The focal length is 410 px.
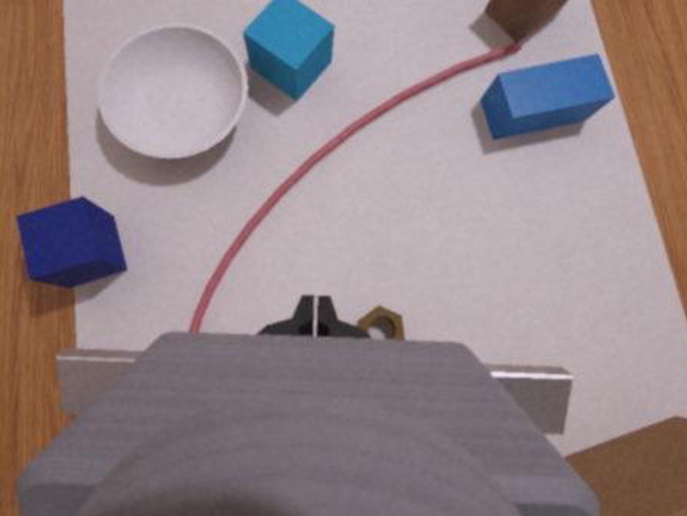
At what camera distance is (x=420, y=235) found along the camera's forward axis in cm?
28.0

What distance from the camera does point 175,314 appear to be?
0.256 meters

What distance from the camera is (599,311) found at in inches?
11.03

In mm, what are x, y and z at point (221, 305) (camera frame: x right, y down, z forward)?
(-80, 30, 260)

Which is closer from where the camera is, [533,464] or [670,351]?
[533,464]

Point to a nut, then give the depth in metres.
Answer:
(392, 322), 0.258 metres

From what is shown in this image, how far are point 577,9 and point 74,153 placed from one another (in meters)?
0.378

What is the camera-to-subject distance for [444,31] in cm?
31.2

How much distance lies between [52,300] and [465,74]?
321 millimetres

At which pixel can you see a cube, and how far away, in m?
(71, 244), 0.221 m

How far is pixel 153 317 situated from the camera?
255mm

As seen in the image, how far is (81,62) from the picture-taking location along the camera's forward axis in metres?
0.284

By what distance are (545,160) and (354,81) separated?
144mm

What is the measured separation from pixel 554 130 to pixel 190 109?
25.4 cm

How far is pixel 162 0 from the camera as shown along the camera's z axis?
0.299 meters

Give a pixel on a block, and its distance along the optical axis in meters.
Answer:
[289, 45], 0.260 meters

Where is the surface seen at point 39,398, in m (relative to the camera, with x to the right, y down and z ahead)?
(-0.188, 0.086, 0.240)

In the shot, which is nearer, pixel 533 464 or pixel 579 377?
pixel 533 464

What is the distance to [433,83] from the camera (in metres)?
0.298

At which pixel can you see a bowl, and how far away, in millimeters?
[173,91], 281 millimeters
